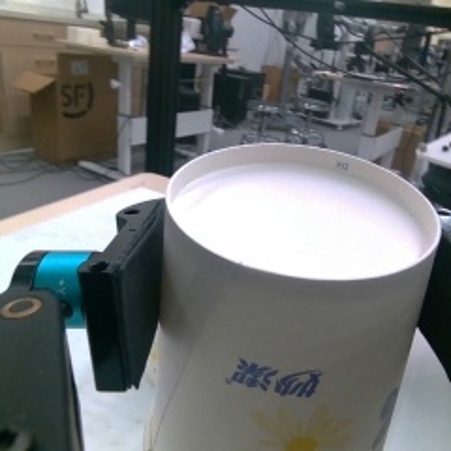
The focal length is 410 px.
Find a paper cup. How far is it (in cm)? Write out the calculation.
Pixel: (303, 235)
Endpoints: (164, 291), (416, 315)
Apparent size = sqrt((416 - 164)**2 + (315 - 291)**2) = 253 px
Actual size ~ 5.2 cm
Depth = focal length * actual size / apparent size = 410 * 5.2 / 253 = 8.4 cm
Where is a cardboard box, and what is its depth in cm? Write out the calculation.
Pixel: (72, 96)
Endpoints: (64, 55), (71, 161)
Apparent size = sqrt((71 - 64)**2 + (161 - 55)**2) = 106 px
Actual size ~ 61.3 cm
Depth = focal length * actual size / apparent size = 410 * 61.3 / 106 = 237.1 cm
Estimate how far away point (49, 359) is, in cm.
5.7
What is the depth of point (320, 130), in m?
4.527
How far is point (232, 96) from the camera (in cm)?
406.8
